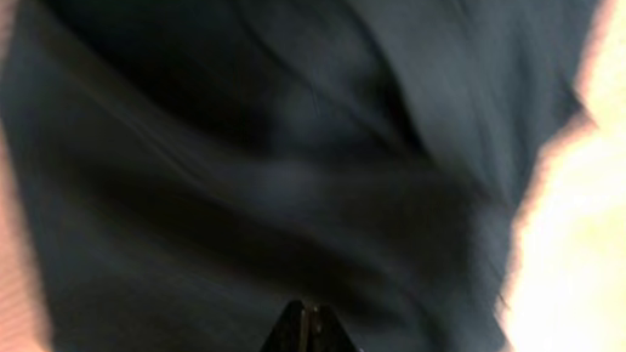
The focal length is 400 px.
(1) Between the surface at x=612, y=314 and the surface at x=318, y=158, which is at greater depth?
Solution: surface at x=612, y=314
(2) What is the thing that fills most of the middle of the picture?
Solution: It is a dark piece of fabric, possibly a garment, with folds in it.
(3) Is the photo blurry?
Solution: Yes, the photo is blurry.
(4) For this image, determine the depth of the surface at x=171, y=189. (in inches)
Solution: 7.5
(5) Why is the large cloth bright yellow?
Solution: It isn't yellow; it's dark, nearly black.
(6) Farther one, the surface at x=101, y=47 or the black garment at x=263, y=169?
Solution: black garment at x=263, y=169
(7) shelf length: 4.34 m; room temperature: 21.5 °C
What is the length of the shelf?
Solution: The shelf is 4.34 m long.
